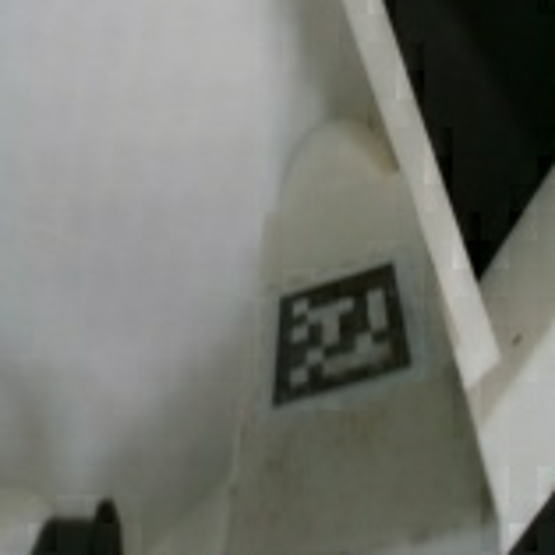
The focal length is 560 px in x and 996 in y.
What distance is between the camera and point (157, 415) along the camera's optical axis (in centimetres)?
15.9

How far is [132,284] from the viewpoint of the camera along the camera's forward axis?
15.0 cm

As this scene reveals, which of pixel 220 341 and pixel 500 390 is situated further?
pixel 220 341

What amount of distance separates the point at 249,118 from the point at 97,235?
0.143ft

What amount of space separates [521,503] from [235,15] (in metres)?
0.094

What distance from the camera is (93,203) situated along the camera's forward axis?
14.5cm

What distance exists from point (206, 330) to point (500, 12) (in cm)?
8.7

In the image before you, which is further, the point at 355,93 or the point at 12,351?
the point at 12,351

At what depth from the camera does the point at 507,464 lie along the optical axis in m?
0.128

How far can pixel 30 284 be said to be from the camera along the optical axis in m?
0.151

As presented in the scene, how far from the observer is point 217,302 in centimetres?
15.0

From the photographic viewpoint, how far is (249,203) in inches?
5.61

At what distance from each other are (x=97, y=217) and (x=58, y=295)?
1.7cm

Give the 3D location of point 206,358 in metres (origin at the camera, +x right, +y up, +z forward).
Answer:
(-0.019, -0.012, 0.154)

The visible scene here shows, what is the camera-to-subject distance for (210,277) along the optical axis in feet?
0.486

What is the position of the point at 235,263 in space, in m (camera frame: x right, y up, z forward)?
(-0.011, 0.002, 0.147)

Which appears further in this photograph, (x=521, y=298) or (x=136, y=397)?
(x=136, y=397)
